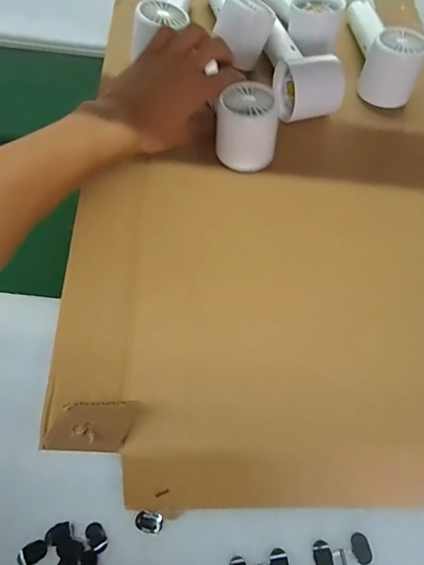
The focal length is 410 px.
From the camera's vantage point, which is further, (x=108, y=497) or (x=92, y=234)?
(x=92, y=234)

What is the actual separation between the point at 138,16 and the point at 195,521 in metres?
0.450

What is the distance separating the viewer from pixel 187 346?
0.338 metres

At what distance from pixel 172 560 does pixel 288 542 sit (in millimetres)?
84

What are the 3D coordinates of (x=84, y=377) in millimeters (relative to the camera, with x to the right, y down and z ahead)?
(-90, 67, 290)

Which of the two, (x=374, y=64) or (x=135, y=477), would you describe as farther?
(x=374, y=64)

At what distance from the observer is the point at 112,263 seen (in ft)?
1.118

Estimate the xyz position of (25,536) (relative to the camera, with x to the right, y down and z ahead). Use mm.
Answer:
(-133, 181, 293)

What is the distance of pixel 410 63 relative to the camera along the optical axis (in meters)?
0.407

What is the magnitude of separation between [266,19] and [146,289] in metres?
0.310

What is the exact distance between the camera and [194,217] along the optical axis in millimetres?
392

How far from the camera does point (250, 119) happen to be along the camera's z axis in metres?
0.359

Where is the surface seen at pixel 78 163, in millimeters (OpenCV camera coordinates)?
(-96, -86, 296)

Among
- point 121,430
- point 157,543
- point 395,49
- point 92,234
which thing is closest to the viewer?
point 121,430

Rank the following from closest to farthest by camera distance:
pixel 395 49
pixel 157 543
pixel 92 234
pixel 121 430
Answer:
pixel 121 430, pixel 157 543, pixel 92 234, pixel 395 49

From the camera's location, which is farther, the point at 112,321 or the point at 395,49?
the point at 395,49

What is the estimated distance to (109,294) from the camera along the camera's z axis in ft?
1.077

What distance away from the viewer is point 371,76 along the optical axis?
1.403ft

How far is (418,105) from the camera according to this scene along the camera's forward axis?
44.5 cm

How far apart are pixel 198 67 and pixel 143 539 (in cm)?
38.7

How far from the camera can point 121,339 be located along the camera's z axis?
31.6cm

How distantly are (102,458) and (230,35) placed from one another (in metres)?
0.418
